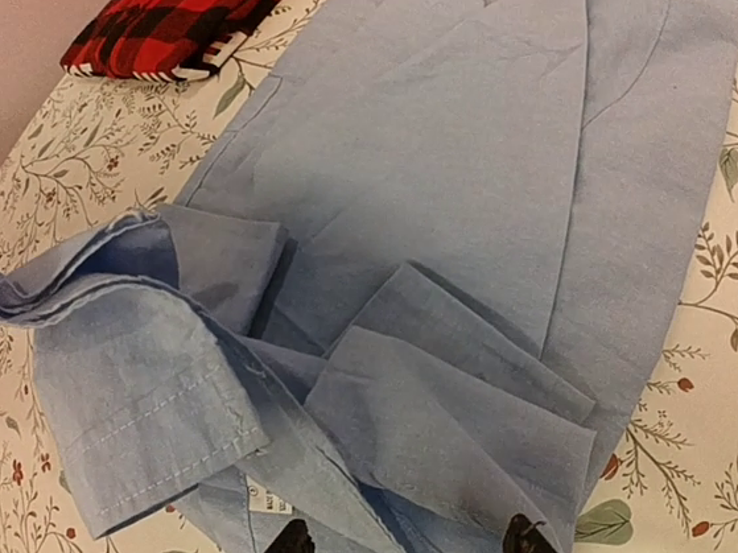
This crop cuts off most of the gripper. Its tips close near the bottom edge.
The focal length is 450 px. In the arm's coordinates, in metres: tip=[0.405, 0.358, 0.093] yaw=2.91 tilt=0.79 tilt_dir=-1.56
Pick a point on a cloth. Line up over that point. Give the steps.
Cloth: pixel (148, 36)
Spot straight below the gripper: (439, 513)
Error right in the image ~ -0.213 m
Error up in the image ~ 0.319 m
Image right, in the arm's axes = (cos(yaw), sin(yaw)) = (cos(2.91), sin(2.91)) = (-0.973, 0.230)
Image up, in the arm's axes = (-sin(yaw), cos(yaw)) = (-0.230, -0.973)
Move = error right * image right + error up * image up = -0.213 * (-0.973, 0.230) + 0.319 * (-0.230, -0.973) = (0.134, -0.359) m
Goal = tip + move = (0.405, 0.358) + (0.134, -0.359) = (0.539, -0.001) m
Length of the move = sqrt(0.134**2 + (-0.359)**2) = 0.383 m
Lined up already (within 0.02 m)? 0.383 >= 0.02, so no
